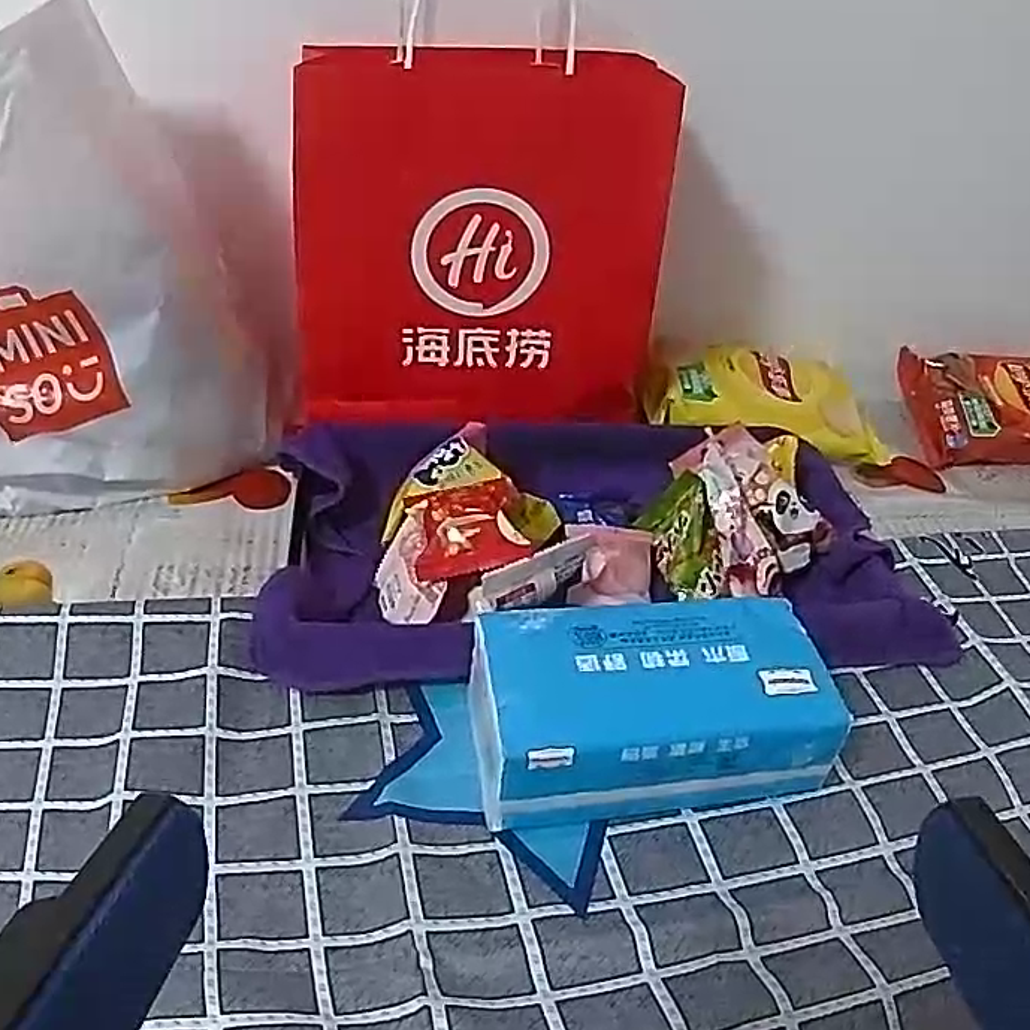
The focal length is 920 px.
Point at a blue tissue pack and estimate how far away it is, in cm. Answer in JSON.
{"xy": [706, 701], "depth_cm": 38.3}
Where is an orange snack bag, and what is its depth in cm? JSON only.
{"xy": [970, 405], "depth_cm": 71.3}
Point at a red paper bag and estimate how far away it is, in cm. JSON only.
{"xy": [482, 202], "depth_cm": 52.3}
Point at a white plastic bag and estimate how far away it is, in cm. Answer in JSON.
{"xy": [41, 304], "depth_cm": 45.4}
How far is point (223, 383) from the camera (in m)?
0.549
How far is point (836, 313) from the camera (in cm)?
73.5
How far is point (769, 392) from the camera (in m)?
0.673
